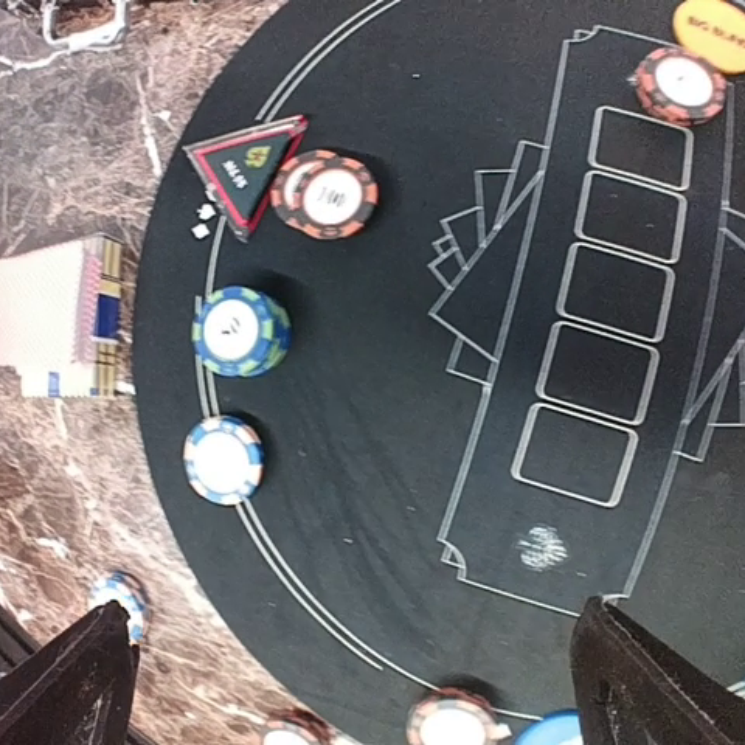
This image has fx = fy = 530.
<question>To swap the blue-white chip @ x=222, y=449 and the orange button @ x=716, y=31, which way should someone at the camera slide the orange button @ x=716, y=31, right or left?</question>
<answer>Left.</answer>
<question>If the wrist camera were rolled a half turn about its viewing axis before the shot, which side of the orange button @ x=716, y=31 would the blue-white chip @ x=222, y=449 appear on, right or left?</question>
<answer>Right.</answer>
